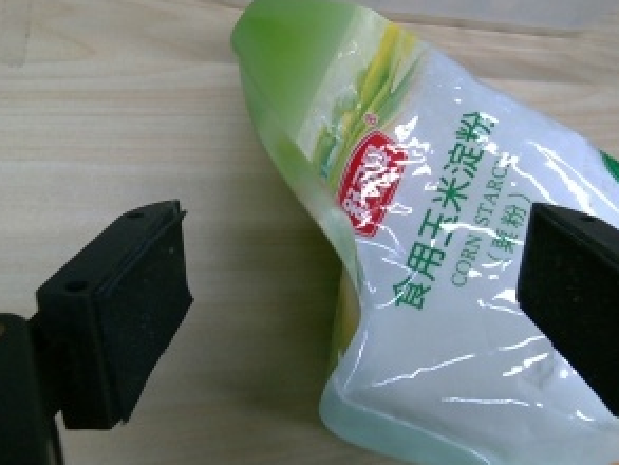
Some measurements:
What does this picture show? A bag of corn starch lies on a light wooden surface between two black gripper fingers.
What's the range from the camera to the corn starch bag at column 463, row 292? Its depth is about 13.7 cm.
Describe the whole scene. A shiny white and green plastic bag with green Chinese writing and a red logo lies on a pale wood-grain surface. Black gripper fingers reach in from the left and right sides, and part of a pale, translucent object shows at the top edge.
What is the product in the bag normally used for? Thickening sauces and cooking
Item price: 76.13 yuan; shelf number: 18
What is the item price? 76.13 yuan
What's the additional depth of point column 148, row 163 compared with point column 353, row 370? I'd say 3.4 cm.
